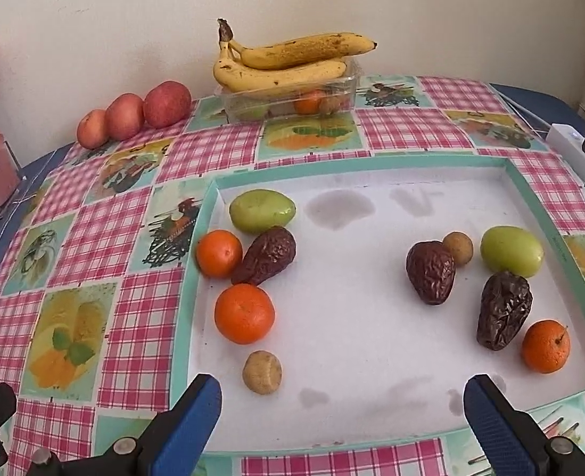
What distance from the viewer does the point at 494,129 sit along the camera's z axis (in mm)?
349

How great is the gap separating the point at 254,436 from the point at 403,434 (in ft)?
0.293

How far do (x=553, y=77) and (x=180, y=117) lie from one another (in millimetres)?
681

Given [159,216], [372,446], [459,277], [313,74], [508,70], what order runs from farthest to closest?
1. [508,70]
2. [313,74]
3. [159,216]
4. [459,277]
5. [372,446]

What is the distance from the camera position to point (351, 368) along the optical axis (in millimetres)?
188

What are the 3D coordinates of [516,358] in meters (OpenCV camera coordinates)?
(0.147, 0.076, 0.168)

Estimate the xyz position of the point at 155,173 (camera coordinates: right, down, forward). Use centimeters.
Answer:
(-16.8, -8.2, 37.1)

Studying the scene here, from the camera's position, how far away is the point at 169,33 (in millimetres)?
442

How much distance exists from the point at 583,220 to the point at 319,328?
296 millimetres

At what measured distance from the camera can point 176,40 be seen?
1.483ft

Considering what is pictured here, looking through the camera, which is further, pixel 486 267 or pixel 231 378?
pixel 486 267

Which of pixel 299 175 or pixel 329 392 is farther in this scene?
pixel 299 175

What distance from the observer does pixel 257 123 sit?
0.418 meters

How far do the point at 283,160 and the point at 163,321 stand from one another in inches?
7.76

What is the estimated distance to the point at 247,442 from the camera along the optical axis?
0.547 ft

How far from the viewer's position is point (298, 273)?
242mm

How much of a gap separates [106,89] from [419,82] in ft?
1.802

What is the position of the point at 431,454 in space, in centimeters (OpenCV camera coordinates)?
(7.7, 12.2, 14.4)

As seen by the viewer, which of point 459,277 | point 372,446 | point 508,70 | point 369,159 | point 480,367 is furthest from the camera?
point 508,70

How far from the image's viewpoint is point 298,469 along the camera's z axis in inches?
6.00

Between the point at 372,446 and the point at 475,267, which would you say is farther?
the point at 475,267

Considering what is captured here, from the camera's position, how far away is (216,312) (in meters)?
0.199

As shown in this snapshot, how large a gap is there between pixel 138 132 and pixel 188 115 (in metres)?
0.091
